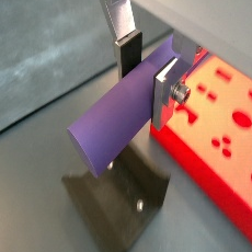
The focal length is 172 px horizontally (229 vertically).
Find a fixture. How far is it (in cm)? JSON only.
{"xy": [114, 209], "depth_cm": 26.6}
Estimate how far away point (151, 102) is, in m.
0.137
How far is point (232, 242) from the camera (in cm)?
25.4
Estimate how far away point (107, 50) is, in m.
0.451
